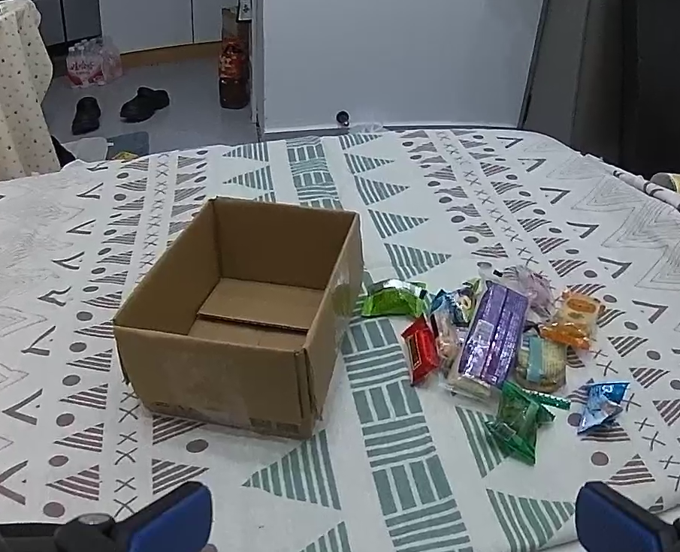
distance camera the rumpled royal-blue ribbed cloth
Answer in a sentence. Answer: The camera can't see the rumpled royal-blue ribbed cloth from here.
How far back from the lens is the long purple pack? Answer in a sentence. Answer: The long purple pack sits about 47.6 centimeters away.
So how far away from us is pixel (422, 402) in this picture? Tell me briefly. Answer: 45.8 centimeters, roughly.
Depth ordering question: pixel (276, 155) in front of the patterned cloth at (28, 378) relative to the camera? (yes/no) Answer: no
